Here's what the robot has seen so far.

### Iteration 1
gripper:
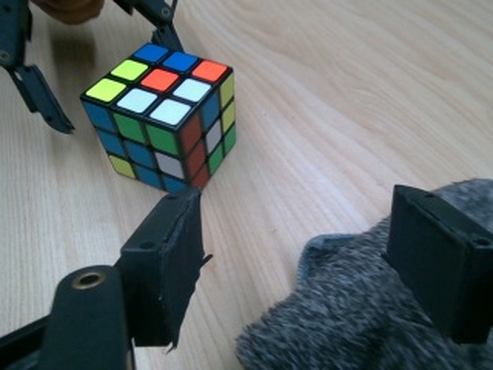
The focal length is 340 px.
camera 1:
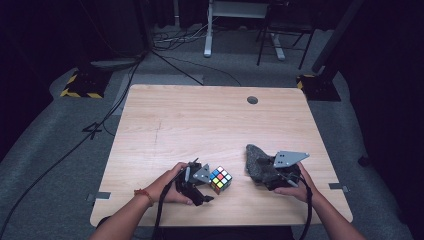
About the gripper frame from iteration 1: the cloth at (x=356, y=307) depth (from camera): 0.128m

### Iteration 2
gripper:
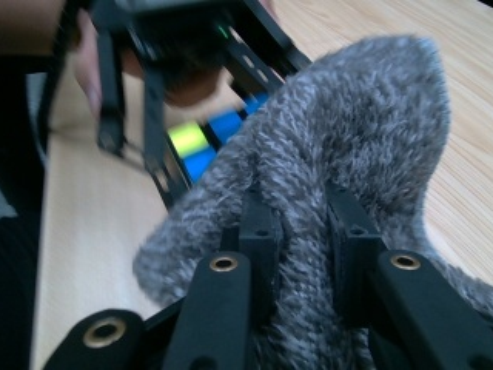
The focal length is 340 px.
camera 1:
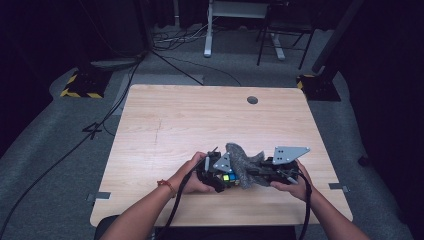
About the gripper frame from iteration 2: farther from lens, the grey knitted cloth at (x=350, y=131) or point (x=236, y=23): Point (x=236, y=23)
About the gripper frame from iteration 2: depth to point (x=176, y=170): 0.154m

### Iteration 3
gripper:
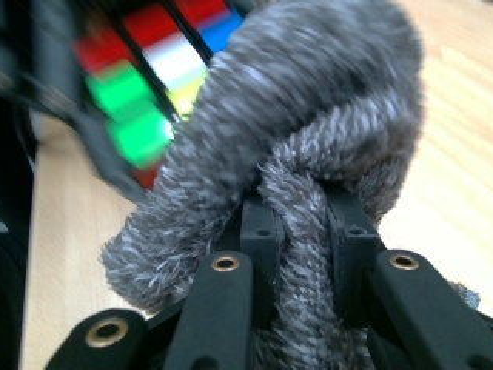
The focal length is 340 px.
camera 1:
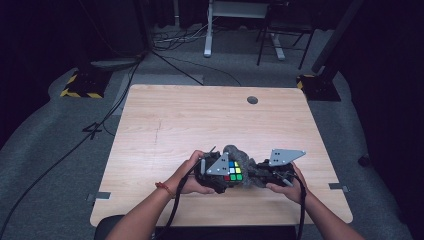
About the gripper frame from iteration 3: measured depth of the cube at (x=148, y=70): 0.119m
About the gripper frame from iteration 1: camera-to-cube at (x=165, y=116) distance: 0.157m
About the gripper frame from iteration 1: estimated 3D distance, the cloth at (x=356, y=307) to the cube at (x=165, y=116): 0.117m
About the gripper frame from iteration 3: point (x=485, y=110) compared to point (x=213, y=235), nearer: Point (x=213, y=235)
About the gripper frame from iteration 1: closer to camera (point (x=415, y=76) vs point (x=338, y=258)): Point (x=338, y=258)
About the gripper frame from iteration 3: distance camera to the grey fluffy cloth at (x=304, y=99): 0.081m
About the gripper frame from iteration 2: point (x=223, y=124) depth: 0.161m
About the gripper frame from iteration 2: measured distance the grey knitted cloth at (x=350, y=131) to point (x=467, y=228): 0.196m
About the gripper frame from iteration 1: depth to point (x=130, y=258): 0.066m
